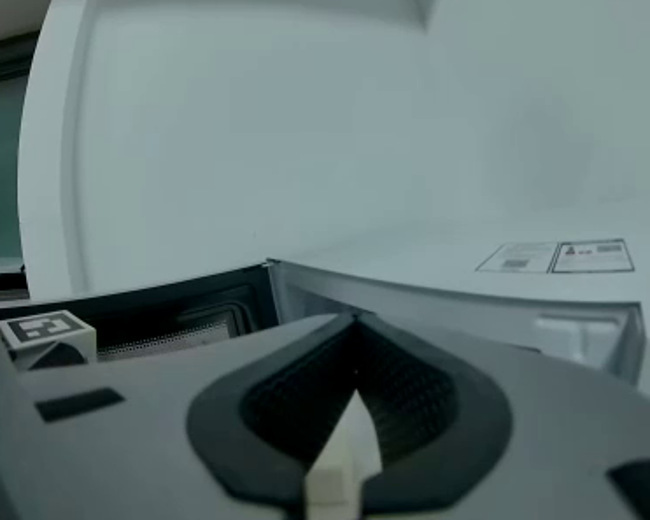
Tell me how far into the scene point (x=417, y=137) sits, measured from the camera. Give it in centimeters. 63.2 cm
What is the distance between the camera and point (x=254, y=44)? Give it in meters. 0.464 m
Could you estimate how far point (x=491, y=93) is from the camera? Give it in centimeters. 48.3 cm
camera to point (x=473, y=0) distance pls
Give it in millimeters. 402 mm
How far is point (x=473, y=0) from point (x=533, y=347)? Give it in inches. 31.5 in
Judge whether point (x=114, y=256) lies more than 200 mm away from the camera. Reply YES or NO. YES
